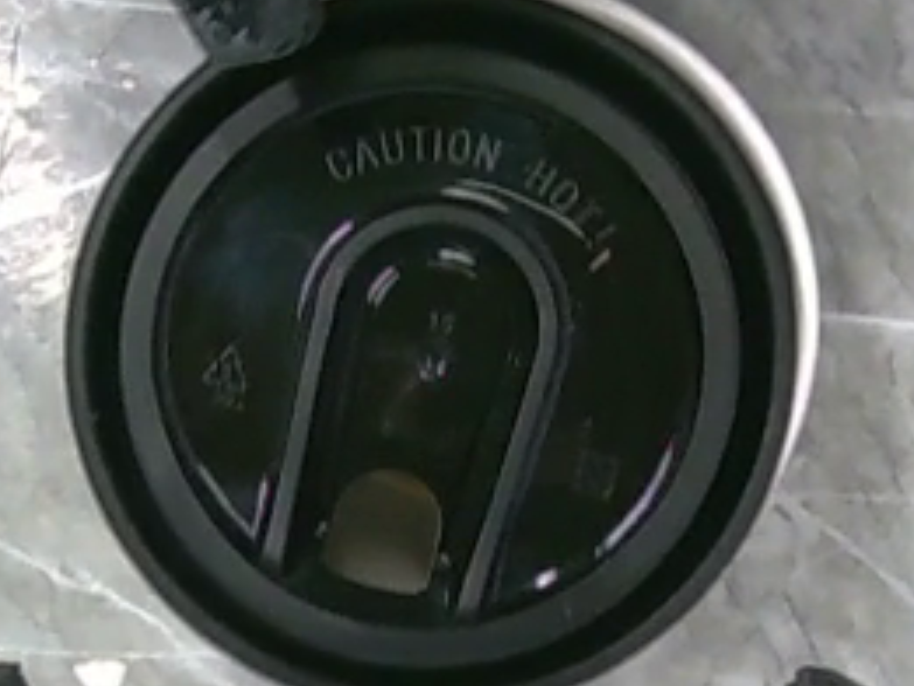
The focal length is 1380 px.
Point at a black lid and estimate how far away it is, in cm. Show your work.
Position in the image: (439, 337)
Edges: (71, 348), (796, 348)
Apparent size = 796 − 71 = 725 px
True size ≈ 8.5 cm
Distance from the camera = focal length × true size / apparent size = 1380 × 8.5 / 725 = 16.2 cm
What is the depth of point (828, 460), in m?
0.270
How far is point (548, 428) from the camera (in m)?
0.156
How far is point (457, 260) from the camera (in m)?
0.154
